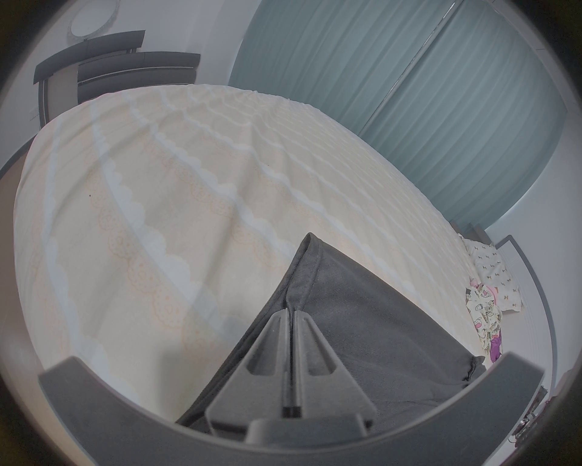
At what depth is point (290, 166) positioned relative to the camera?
220 millimetres

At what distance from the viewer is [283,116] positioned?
407 mm

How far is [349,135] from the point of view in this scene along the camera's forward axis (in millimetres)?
756

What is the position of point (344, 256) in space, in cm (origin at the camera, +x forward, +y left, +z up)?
(14.2, -5.1, -2.2)

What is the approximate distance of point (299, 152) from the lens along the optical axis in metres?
0.268

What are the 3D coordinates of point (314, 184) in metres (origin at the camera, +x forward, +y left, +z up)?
(0.219, -0.034, 0.070)

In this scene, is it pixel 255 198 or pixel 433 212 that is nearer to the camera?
pixel 255 198

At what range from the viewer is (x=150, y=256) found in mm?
80

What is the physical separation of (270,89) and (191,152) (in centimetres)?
184.4

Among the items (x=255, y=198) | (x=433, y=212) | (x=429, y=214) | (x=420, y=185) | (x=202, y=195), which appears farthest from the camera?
(x=420, y=185)

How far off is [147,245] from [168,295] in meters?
0.038

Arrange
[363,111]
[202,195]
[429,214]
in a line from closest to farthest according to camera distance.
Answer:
[202,195] < [429,214] < [363,111]

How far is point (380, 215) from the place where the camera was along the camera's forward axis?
269 millimetres

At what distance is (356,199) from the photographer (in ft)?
0.838

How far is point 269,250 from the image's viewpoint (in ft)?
0.413

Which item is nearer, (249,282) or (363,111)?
(249,282)

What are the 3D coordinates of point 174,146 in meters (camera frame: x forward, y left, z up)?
(0.146, 0.138, 0.103)

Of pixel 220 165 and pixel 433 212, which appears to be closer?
pixel 220 165

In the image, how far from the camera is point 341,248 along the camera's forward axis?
0.166 m

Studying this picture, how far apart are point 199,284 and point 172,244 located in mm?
34

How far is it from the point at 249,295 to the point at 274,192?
0.367 ft

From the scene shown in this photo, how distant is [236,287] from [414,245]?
0.343 m

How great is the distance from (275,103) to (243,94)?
0.130 meters
